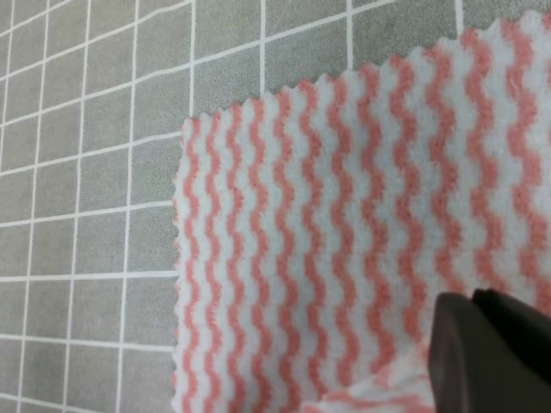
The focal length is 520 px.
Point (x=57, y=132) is 0 cm above the tabletop.
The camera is 21 cm above the tabletop.
